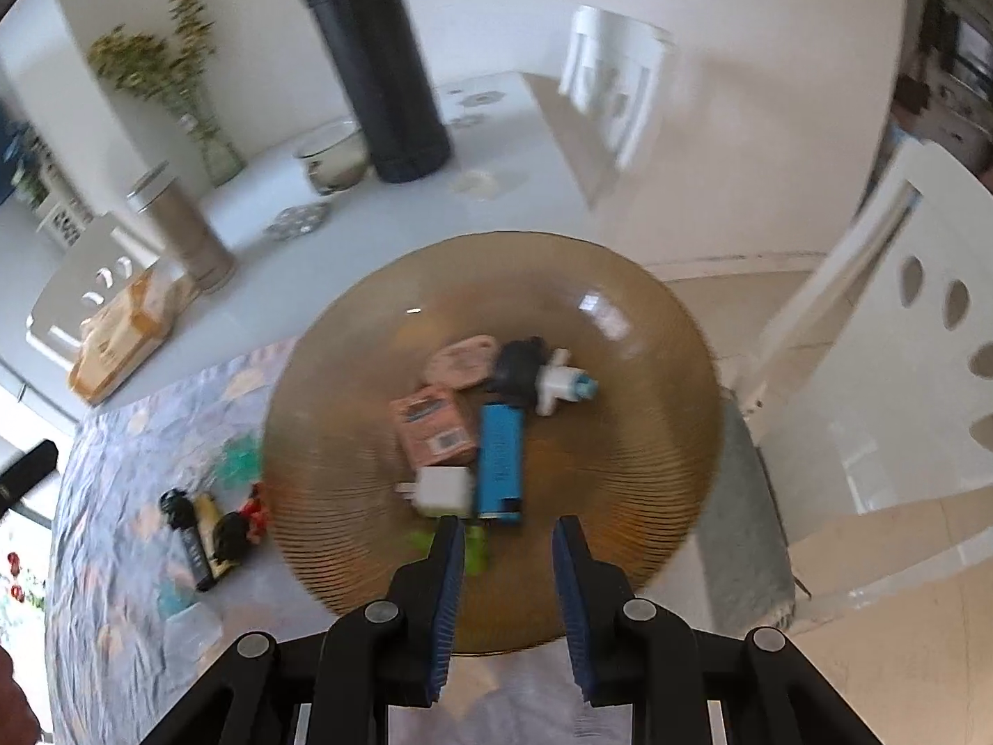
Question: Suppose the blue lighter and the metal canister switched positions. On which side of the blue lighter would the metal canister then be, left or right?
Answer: right

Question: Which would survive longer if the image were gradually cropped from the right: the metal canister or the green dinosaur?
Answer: the metal canister

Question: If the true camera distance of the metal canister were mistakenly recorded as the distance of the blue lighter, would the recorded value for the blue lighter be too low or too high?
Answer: too high

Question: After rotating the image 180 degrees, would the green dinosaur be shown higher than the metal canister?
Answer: yes

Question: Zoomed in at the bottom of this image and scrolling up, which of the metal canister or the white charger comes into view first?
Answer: the white charger

